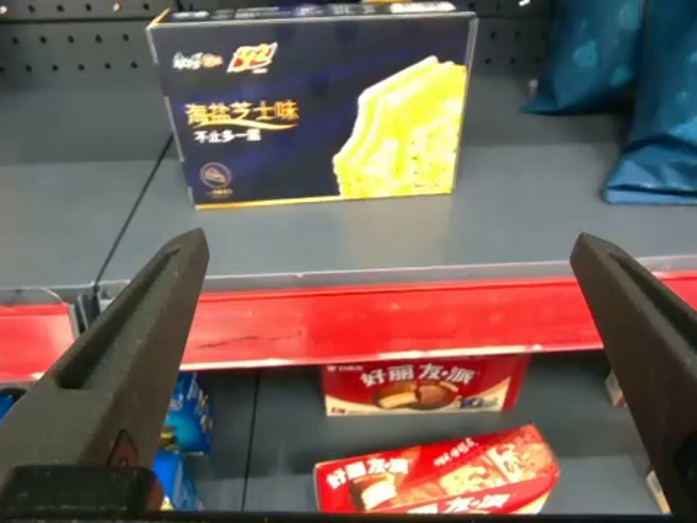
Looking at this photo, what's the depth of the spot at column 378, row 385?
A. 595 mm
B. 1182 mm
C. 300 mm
A

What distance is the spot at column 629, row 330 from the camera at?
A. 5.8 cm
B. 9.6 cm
B

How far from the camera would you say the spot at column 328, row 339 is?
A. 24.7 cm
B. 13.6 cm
A

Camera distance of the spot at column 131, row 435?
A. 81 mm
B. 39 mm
A

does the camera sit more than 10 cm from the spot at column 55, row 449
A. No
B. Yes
A

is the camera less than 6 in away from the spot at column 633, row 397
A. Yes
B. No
A

